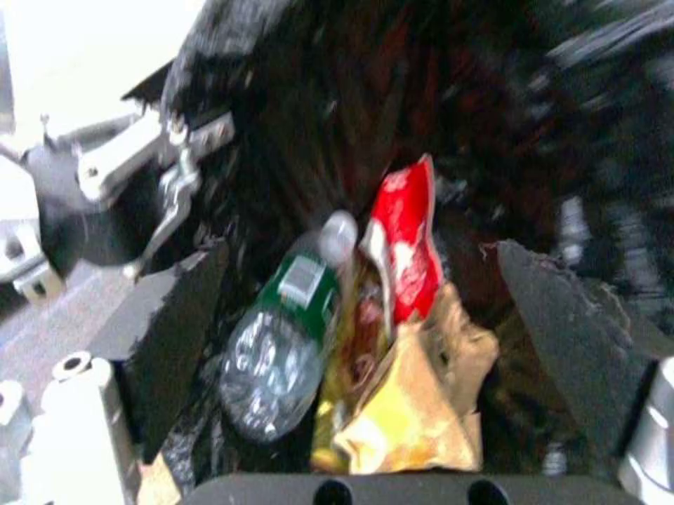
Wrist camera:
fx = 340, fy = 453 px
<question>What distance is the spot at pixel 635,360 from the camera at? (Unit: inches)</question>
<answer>The spot at pixel 635,360 sits about 3 in away.</answer>
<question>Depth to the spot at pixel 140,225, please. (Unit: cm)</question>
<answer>Approximately 18 cm.</answer>
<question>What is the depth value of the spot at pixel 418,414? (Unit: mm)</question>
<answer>It's about 224 mm away.</answer>
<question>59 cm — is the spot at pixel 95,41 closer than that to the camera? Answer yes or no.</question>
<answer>yes</answer>
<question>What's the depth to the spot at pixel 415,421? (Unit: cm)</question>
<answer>That's 22 cm.</answer>
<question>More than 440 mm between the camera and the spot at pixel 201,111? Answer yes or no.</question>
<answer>no</answer>
